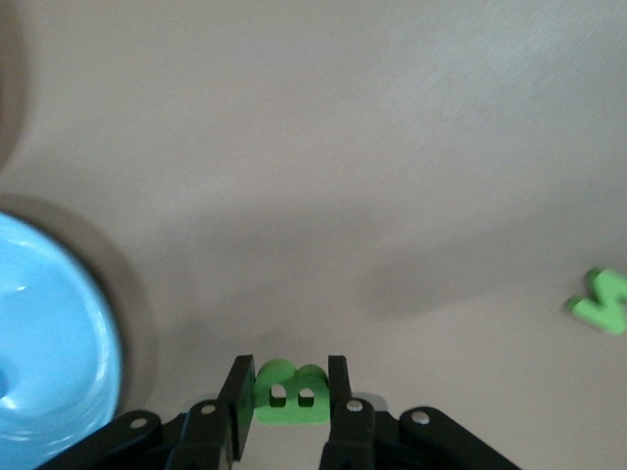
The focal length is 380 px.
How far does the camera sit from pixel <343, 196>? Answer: 229 mm
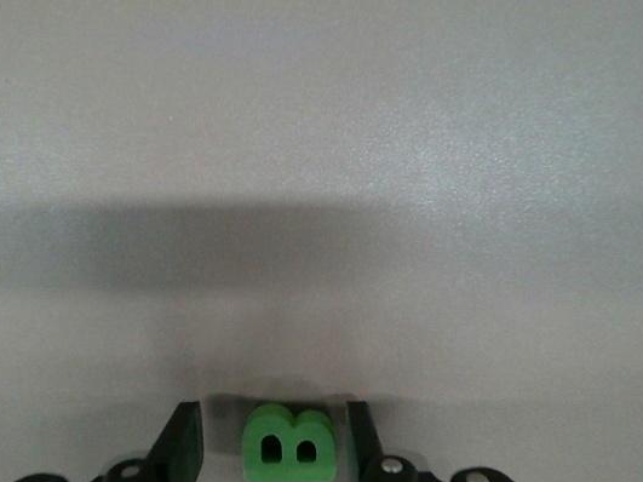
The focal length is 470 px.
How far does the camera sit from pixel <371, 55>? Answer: 150 mm
